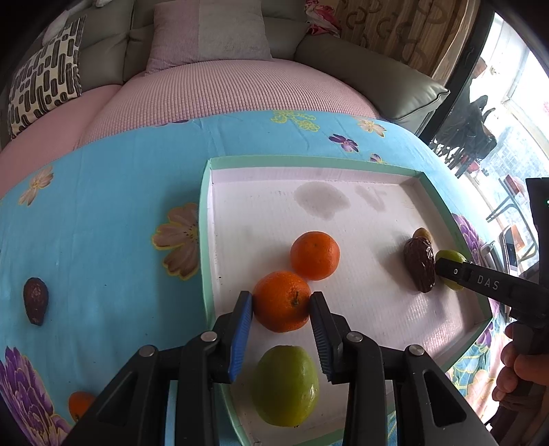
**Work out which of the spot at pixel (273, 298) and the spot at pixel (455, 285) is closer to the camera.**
The spot at pixel (273, 298).

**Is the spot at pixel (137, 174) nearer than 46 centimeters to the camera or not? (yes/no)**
Yes.

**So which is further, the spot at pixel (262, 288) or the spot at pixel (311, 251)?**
The spot at pixel (311, 251).

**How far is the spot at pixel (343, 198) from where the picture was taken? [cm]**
21.7 centimeters.

